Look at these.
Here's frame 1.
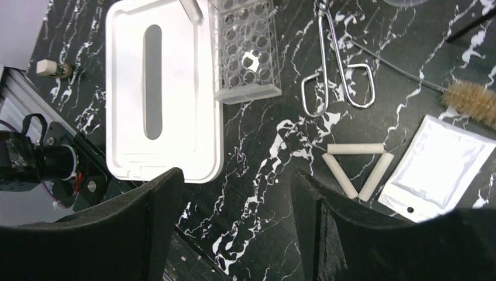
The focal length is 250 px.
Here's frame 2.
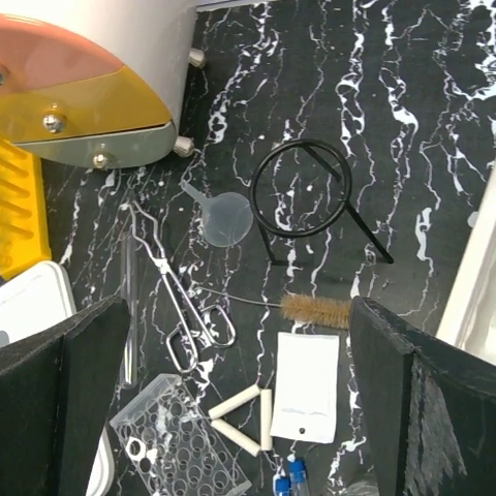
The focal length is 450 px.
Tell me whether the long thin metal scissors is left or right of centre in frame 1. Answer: right
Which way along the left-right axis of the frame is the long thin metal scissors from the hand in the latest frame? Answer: left
